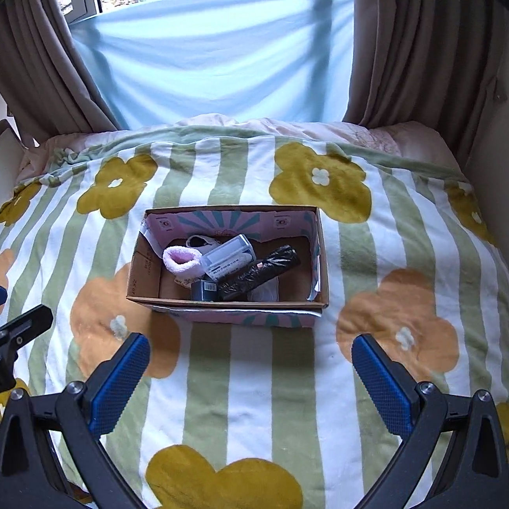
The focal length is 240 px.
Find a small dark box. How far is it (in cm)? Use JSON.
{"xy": [206, 291], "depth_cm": 40.3}
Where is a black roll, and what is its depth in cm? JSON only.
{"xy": [260, 270], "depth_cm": 40.2}
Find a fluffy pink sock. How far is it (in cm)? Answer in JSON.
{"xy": [183, 261], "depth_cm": 41.2}
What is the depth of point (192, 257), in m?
0.407
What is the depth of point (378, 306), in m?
0.402
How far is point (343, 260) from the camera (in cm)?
43.5
